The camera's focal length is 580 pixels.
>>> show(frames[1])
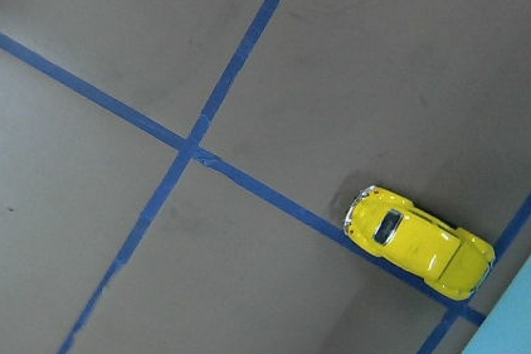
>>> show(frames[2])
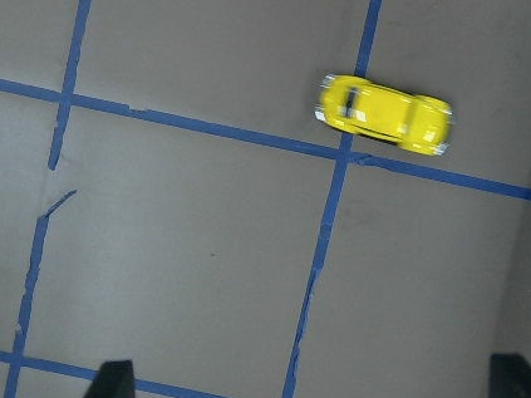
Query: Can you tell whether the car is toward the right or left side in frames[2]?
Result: right
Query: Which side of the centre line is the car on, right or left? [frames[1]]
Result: right
